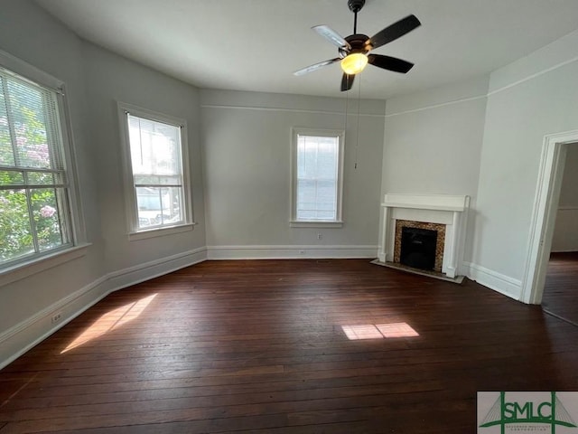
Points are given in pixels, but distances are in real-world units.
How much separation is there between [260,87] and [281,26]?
161 cm

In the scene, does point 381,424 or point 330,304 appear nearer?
point 381,424

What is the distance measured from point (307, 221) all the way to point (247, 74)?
8.65ft

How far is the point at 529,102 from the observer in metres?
2.79

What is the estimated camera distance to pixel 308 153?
4.33m

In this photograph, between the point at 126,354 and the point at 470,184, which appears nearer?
the point at 126,354

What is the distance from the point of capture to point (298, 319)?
250 centimetres

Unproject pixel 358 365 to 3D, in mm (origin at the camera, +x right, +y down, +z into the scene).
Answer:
(568, 1206, 1859)

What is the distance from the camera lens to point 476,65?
120 inches

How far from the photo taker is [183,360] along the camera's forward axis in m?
1.90

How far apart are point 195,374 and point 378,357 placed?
1495 millimetres

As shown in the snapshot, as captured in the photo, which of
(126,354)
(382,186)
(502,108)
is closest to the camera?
(126,354)

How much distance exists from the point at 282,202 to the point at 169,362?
3.03 meters

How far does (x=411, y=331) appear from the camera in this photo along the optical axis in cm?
230

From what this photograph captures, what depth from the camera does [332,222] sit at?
14.7ft

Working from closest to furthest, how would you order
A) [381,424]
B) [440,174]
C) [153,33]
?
[381,424] → [153,33] → [440,174]

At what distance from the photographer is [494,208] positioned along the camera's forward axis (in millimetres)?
3244

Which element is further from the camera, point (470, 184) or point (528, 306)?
point (470, 184)

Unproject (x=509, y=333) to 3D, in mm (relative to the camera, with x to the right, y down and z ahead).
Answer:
(2194, 1153, 2275)

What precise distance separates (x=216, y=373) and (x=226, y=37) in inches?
129

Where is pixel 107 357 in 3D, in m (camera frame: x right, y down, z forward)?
(-1.53, 1.18, 1.93)

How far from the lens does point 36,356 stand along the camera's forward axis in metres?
1.93

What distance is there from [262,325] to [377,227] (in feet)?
10.3
